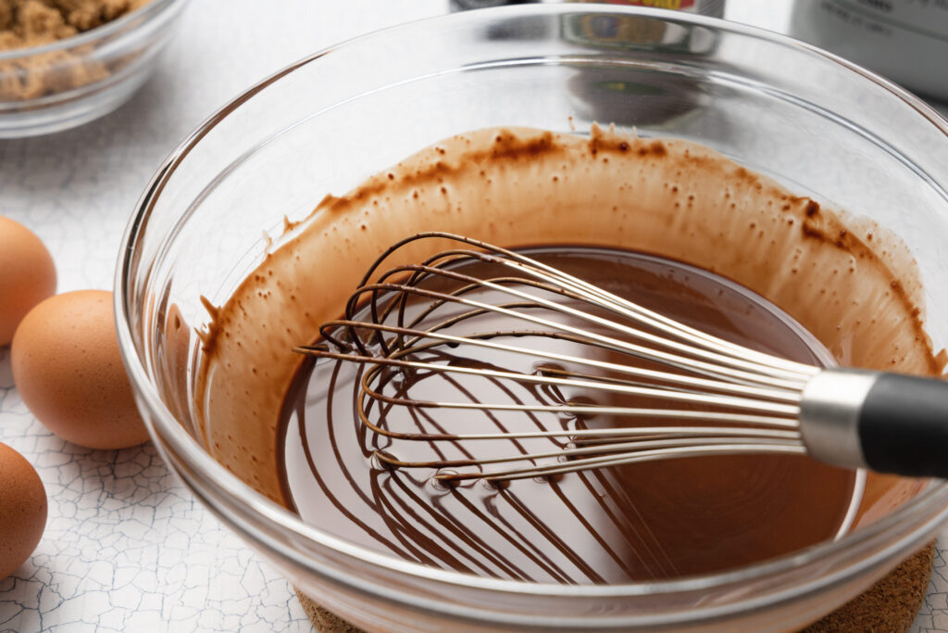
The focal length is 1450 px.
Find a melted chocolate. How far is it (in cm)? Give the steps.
Position in the image: (571, 503)
Edge pixels: (282, 470), (852, 474)
Span in pixels = sqrt((852 - 282)^2 + (474 - 470)^2) = 570 px
Actual span: about 15.1 cm
Depth = focal length * actual span / span in pixels = 1450 * 15.1 / 570 = 38.4 cm
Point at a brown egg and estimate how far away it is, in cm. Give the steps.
Position in the image: (76, 372)
Edge pixels: (47, 300), (108, 448)
Span in pixels = sqrt((108 - 47)^2 + (448 - 300)^2) = 160 px
Actual span: about 4.5 cm
Depth = focal length * actual span / span in pixels = 1450 * 4.5 / 160 = 40.8 cm
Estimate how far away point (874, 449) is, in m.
0.310
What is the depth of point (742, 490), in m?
0.386
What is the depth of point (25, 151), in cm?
53.1
